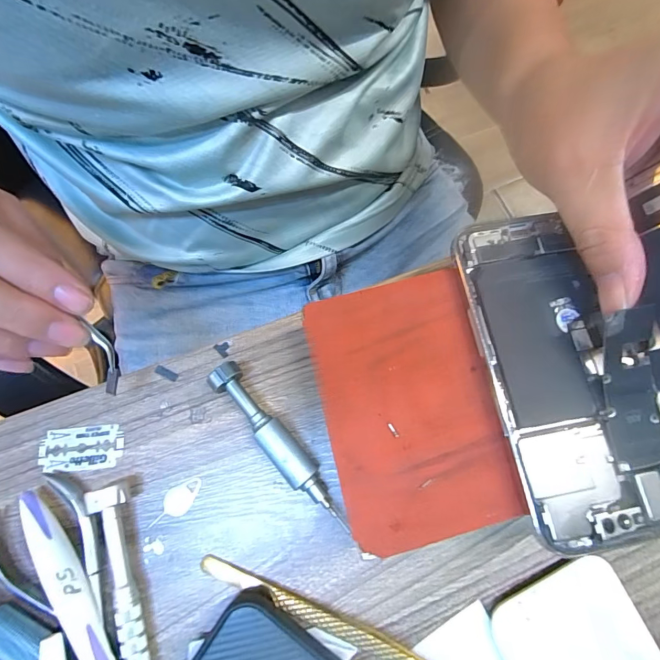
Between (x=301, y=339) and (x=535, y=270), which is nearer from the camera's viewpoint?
(x=535, y=270)

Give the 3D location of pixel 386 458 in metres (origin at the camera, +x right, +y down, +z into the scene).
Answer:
(0.025, 0.055, 0.172)

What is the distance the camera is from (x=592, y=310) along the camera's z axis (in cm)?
17.6

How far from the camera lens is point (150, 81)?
0.691 feet

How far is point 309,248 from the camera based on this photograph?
13.18 inches

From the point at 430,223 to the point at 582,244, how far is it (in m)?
0.232

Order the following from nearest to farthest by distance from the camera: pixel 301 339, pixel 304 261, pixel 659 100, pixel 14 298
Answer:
pixel 659 100
pixel 14 298
pixel 301 339
pixel 304 261

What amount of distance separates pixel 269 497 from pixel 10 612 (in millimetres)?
122

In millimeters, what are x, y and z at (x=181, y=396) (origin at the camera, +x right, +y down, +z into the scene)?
(-81, 36, 222)

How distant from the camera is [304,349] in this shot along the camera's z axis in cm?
22.7

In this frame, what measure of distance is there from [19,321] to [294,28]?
0.206 metres

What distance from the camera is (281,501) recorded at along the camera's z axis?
8.16 inches

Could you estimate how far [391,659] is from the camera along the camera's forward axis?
0.182 m

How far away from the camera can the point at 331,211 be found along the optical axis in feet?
1.049

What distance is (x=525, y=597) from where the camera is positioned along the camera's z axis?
184 mm

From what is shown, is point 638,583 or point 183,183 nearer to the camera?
point 638,583

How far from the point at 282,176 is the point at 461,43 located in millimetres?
178

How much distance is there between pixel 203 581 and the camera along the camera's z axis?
20.0cm

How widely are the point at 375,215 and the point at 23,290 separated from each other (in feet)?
0.852

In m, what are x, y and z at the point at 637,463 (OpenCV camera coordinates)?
(0.127, 0.054, 0.157)

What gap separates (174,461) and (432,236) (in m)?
0.297

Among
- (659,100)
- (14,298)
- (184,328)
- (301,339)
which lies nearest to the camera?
(659,100)

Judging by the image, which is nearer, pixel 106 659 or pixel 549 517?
pixel 549 517
